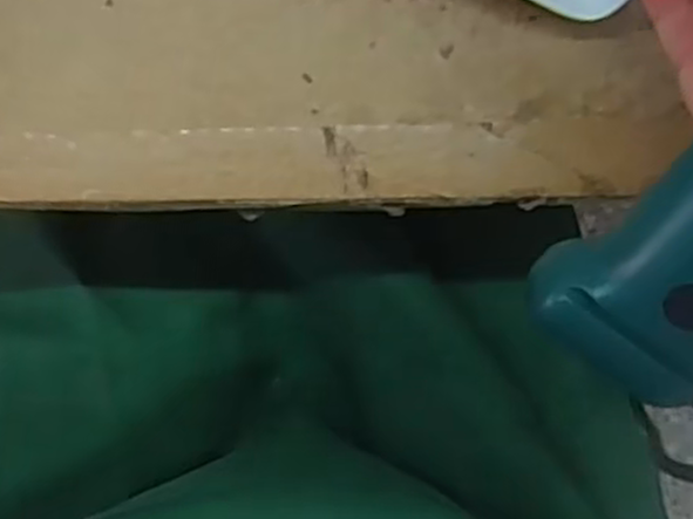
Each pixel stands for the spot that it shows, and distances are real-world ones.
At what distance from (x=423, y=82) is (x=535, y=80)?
0.03 m

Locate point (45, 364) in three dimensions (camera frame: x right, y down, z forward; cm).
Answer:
(-13.9, 4.9, 40.8)

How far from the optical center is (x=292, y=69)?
260 mm

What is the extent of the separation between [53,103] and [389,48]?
100 millimetres

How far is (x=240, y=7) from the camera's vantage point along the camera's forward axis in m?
0.26

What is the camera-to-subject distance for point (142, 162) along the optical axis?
0.26 metres

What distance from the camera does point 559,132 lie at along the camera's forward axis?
0.27m

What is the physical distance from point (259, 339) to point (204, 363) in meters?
0.03

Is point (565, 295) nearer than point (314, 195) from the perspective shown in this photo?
Yes

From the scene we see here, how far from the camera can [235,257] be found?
438 mm

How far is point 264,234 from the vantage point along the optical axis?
1.441ft

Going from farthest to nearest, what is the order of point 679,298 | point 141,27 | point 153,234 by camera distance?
point 153,234
point 141,27
point 679,298

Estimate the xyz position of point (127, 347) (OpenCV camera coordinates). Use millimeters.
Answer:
(-102, 41, 414)

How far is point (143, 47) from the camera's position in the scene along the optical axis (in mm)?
253

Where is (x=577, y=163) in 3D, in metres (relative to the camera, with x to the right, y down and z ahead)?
(0.068, -0.029, 0.273)

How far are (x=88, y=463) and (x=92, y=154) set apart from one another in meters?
0.20

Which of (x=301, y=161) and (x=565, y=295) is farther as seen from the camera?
(x=301, y=161)

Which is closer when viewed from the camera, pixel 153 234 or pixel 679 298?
pixel 679 298

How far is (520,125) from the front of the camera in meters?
0.27

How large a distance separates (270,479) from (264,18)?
237mm

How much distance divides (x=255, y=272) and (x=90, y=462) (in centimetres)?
11.7

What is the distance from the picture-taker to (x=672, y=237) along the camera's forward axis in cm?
20.6

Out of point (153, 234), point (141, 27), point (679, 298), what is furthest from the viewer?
point (153, 234)
